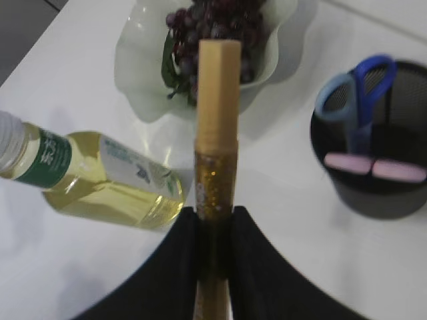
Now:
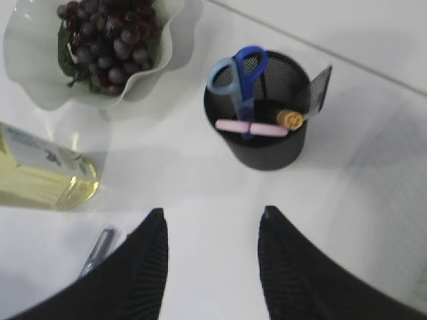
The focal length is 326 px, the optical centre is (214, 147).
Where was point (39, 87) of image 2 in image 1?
[140, 101]
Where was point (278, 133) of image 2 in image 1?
[410, 177]
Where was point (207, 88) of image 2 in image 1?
[316, 113]
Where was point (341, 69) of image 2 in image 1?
out of view
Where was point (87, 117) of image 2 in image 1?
[180, 132]
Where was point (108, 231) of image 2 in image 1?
hidden
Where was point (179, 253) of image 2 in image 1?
hidden
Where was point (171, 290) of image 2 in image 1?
out of view
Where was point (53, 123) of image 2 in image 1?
[149, 136]
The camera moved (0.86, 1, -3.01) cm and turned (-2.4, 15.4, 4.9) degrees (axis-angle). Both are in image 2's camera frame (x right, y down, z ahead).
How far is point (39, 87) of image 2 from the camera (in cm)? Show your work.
In image 1: (140, 101)
Lens distortion: small
With the camera's turn undone = (140, 101) rotated by (2.4, -15.4, -4.9) degrees = (34, 92)
Parallax in x = 34 - 39 = -5 px, too small to triangulate
Depth ~ 36.3 cm
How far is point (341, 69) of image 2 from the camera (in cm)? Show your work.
In image 1: out of view, so can't triangulate
Depth ~ 34.2 cm
